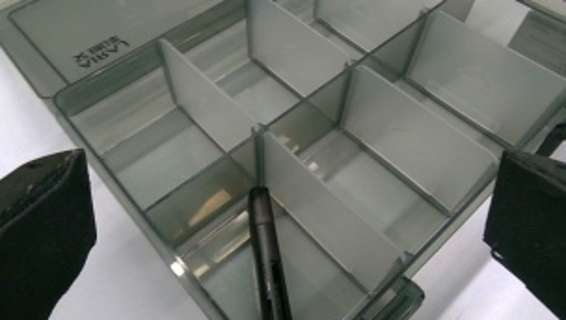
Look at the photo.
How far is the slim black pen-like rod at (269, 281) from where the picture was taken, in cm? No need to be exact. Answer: 14 cm
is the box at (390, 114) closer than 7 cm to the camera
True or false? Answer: false
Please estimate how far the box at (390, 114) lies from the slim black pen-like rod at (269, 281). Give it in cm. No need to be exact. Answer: 8 cm
